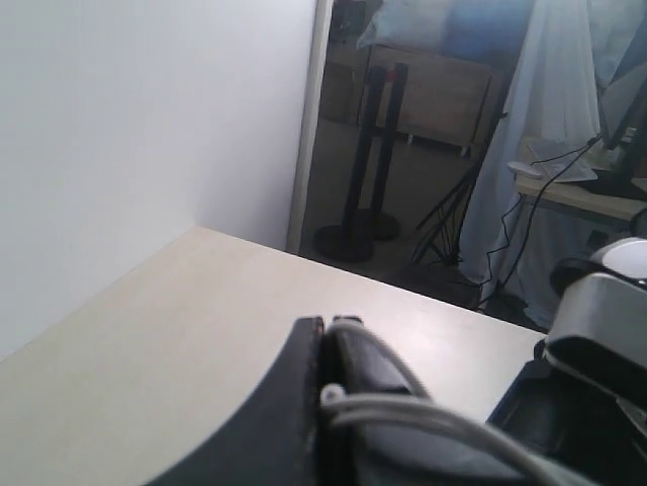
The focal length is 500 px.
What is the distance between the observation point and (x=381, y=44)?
361.3cm

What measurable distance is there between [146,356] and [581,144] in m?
1.819

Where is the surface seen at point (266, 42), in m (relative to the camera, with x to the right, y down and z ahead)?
(-0.116, -0.372, 1.045)

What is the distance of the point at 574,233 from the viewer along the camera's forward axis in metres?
1.876

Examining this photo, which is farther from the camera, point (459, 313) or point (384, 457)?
point (459, 313)

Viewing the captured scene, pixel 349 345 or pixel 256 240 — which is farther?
pixel 256 240

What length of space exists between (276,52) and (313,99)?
0.276 metres

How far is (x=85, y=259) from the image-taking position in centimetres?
70.3

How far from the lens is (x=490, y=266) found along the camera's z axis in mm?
1932

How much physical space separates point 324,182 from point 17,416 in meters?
2.692

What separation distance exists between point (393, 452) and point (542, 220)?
6.748 ft

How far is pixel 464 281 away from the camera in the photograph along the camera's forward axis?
237.7 cm

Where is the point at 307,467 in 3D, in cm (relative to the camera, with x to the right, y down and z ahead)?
(-0.2, 3.0, 6.2)

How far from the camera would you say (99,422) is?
0.555 m

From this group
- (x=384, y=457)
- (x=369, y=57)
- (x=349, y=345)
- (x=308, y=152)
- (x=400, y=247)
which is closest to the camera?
(x=384, y=457)

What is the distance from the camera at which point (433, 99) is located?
3.732 metres

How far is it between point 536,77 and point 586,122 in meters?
0.262

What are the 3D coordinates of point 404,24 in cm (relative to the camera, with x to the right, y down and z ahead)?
(57.5, -135.0, 346.2)

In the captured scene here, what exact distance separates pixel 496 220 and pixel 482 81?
1756 mm

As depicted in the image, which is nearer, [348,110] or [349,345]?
[349,345]

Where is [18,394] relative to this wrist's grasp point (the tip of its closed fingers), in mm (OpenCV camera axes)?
(-348, 167, 454)

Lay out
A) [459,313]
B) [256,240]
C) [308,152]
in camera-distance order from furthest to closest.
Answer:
[308,152] → [256,240] → [459,313]

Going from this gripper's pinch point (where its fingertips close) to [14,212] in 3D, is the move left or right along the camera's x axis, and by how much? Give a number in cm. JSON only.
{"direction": "left", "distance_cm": 34.9}

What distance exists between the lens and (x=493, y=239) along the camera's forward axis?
221.9 cm

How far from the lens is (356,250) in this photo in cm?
243.3

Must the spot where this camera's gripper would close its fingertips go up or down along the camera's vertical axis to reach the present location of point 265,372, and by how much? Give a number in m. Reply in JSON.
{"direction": "down", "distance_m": 0.168}

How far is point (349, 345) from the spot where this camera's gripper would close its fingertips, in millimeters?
23
